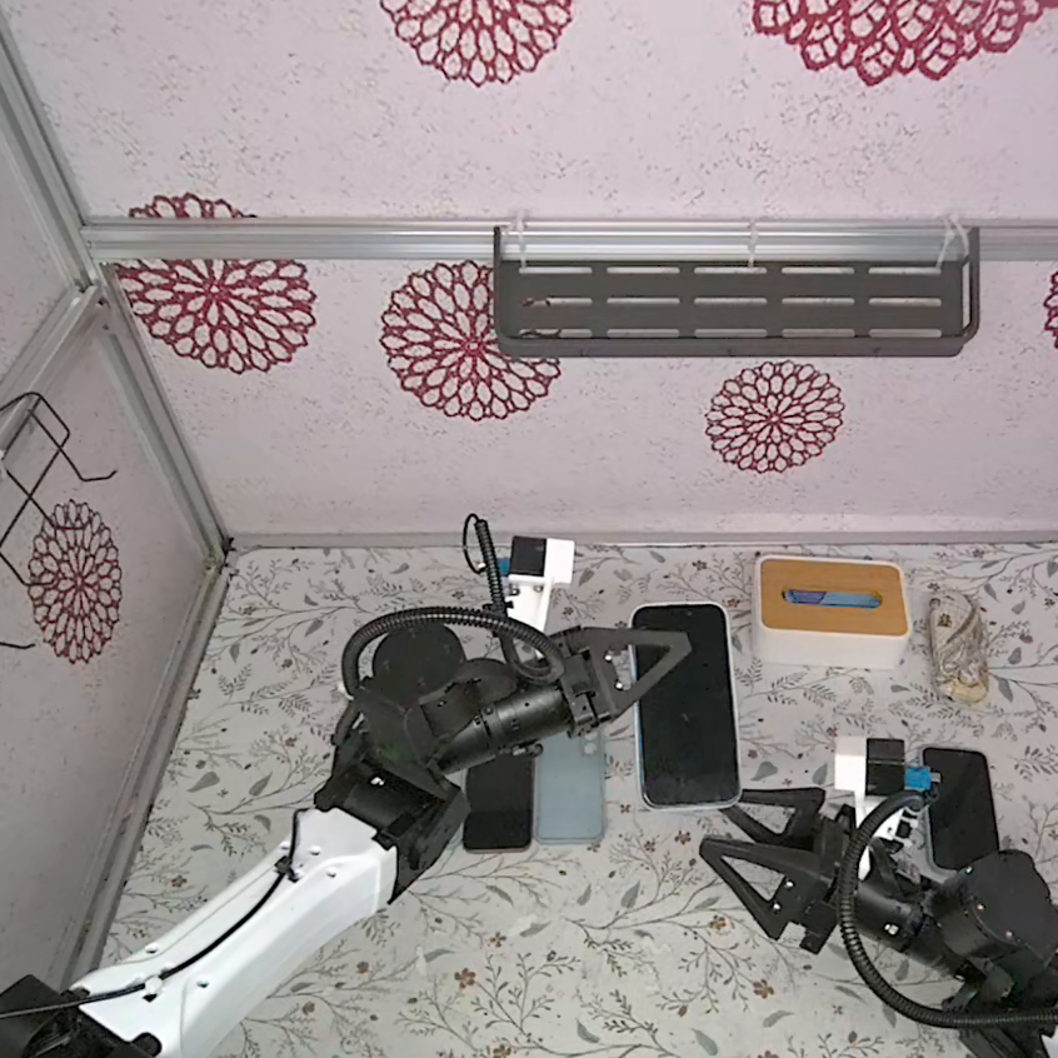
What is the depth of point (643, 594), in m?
1.180
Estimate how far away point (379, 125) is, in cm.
86.8
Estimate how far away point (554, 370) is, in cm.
109.2
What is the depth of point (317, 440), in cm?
115.0
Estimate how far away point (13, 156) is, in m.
0.852
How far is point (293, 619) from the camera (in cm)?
115.2
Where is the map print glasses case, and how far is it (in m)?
(956, 630), 1.104 m
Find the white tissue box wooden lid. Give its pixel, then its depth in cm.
(816, 612), 112.4 cm
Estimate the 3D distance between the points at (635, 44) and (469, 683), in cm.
60.7
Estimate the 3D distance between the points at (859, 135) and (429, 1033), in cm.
92.9
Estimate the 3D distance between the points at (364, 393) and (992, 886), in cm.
86.4
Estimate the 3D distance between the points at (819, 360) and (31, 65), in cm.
82.0
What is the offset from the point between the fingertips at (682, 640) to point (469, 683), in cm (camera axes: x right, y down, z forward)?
-14.0, 2.5, -9.7
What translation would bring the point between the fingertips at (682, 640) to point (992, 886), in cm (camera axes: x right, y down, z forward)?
18.7, 15.2, -9.9
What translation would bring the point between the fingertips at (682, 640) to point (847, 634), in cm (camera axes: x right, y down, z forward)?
21.6, -0.2, 38.4
